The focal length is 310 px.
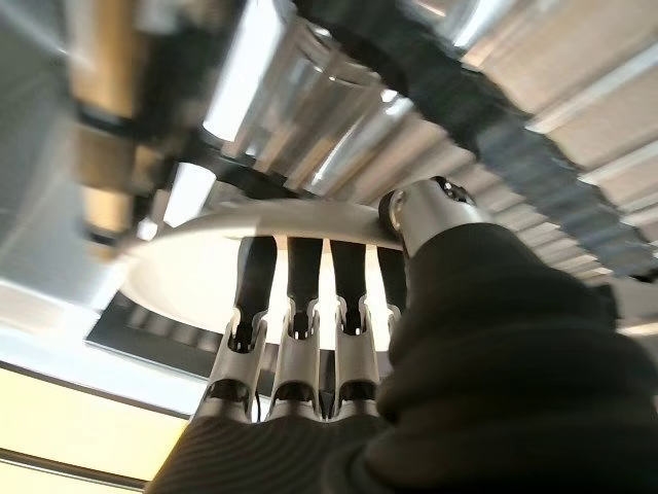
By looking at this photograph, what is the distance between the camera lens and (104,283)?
20.2 centimetres

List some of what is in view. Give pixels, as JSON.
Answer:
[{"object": "plate", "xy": [185, 269]}]

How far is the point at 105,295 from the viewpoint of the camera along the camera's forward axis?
0.201m
